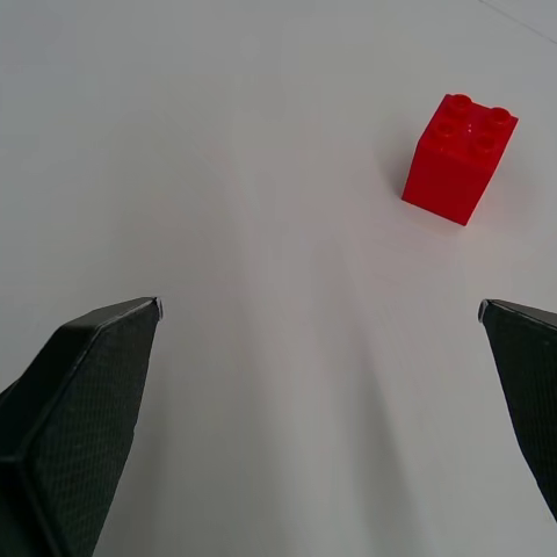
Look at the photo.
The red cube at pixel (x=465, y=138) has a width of 3.0 cm.
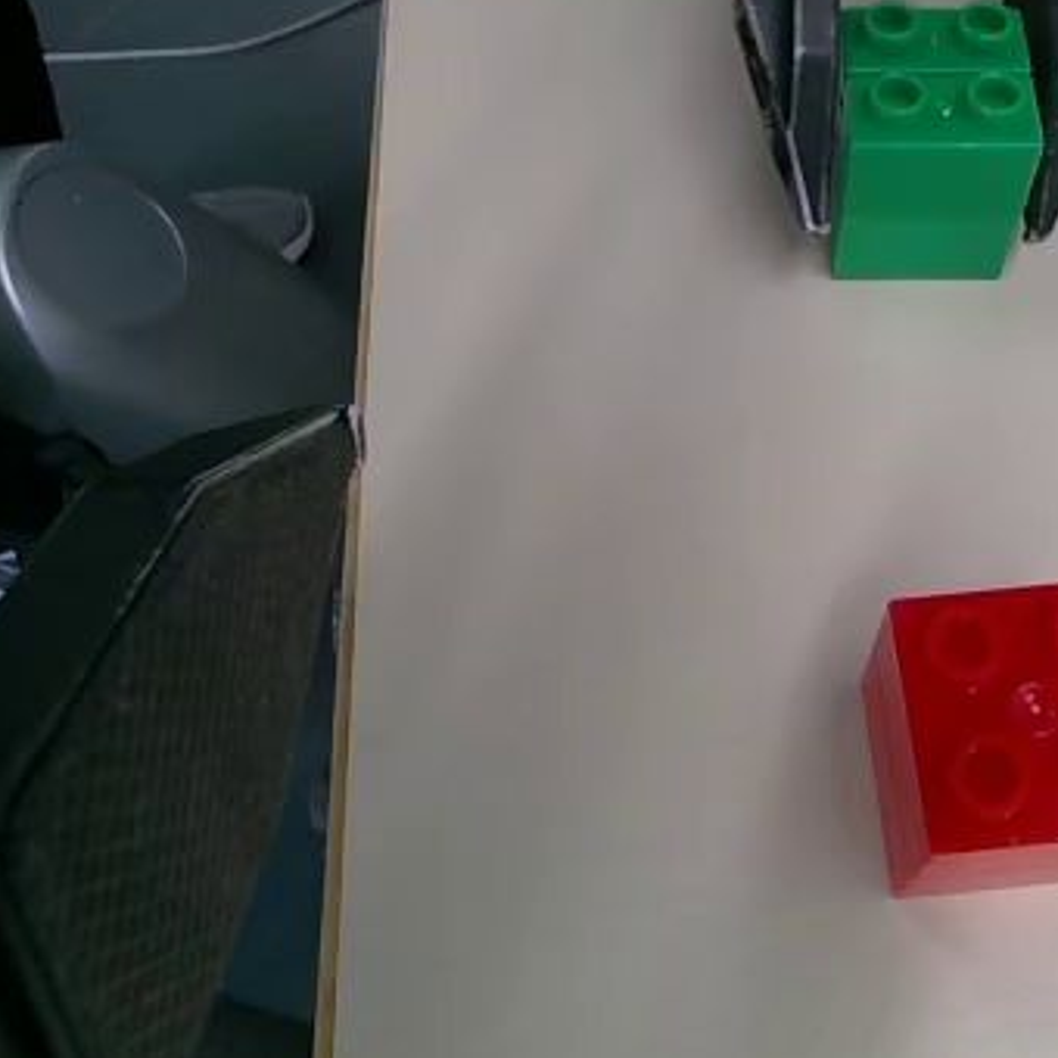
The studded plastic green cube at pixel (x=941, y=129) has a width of 3.0 cm.
